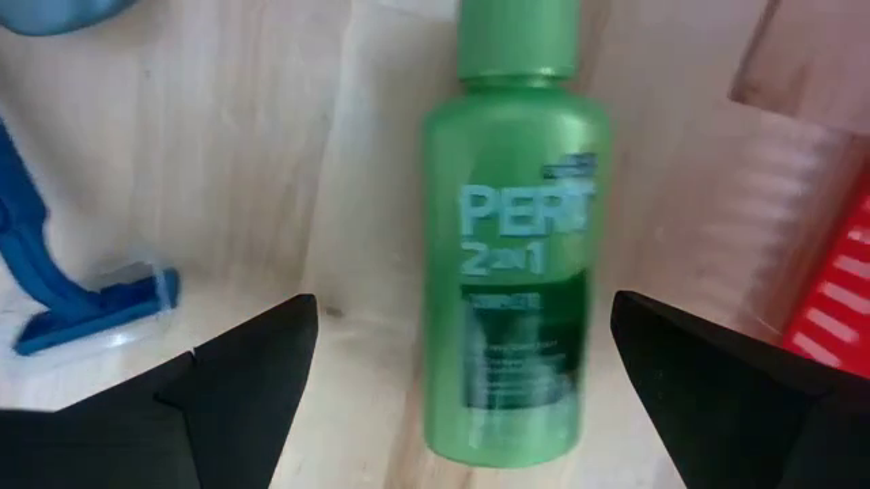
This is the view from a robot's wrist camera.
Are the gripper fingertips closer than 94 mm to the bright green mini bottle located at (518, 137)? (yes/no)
Yes
